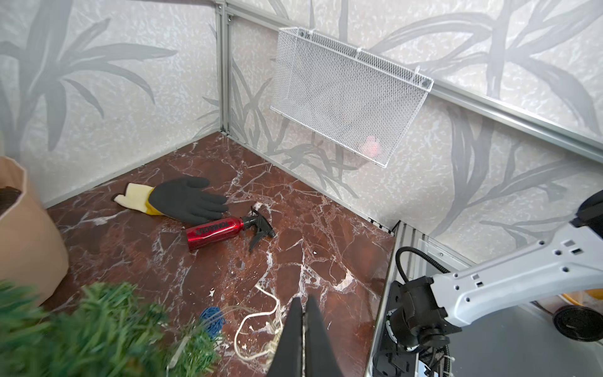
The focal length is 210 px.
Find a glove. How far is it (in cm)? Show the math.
Position in the image: (176, 199)
Edge pixels: (128, 184), (227, 208)
Span in the image = √((227 − 128)² + (208 − 184)²) = 102 px
Real span ≈ 24.5 cm
Distance from the camera = focal length × real span / span in the image = 210 × 24.5 / 102 = 50.4 cm
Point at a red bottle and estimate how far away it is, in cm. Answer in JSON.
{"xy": [220, 229], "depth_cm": 46.9}
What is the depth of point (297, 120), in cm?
57.3
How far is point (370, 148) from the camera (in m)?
0.51
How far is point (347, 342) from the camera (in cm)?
41.2
